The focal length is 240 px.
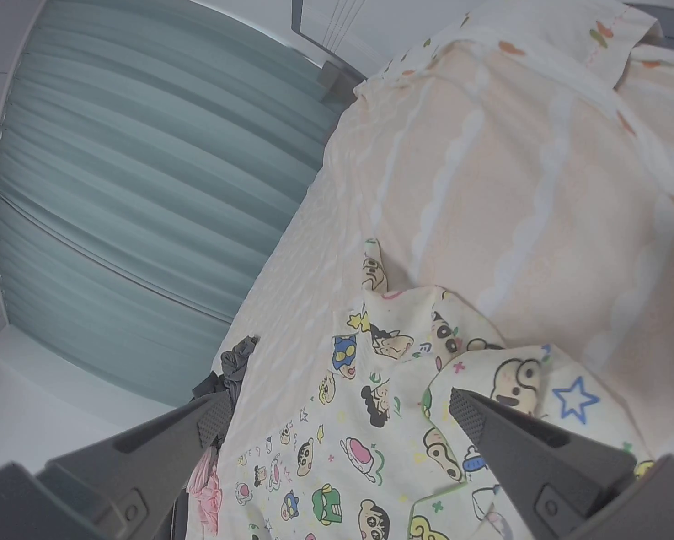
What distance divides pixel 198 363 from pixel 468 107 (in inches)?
92.56

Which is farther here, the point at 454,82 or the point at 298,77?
the point at 298,77

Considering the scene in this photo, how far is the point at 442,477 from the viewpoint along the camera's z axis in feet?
0.411

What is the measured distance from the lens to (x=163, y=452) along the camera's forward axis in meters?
0.045

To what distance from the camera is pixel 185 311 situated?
5.192 ft

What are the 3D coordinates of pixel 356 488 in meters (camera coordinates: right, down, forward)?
(0.020, 0.214, 0.179)

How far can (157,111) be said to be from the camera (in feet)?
3.183

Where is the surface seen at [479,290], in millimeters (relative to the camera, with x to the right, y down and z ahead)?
(101, 14, 151)

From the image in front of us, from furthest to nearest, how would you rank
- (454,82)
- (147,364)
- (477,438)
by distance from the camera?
(147,364) > (454,82) > (477,438)

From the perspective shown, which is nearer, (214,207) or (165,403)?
(214,207)

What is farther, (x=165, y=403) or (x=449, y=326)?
(x=165, y=403)

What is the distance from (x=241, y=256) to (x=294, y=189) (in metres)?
0.557

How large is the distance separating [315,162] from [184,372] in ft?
6.913

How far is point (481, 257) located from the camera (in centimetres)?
15.1

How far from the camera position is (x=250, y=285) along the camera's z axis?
5.239 ft

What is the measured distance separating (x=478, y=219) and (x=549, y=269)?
0.060 metres

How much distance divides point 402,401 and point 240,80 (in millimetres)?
1557

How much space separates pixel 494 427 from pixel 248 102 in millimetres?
1539

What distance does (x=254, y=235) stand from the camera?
1449 mm

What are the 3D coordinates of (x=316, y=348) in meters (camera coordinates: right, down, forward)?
(-0.033, 0.130, 0.378)

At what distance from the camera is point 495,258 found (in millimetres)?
142

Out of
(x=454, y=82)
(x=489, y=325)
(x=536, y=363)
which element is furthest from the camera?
(x=454, y=82)

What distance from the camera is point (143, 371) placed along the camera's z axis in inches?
68.72
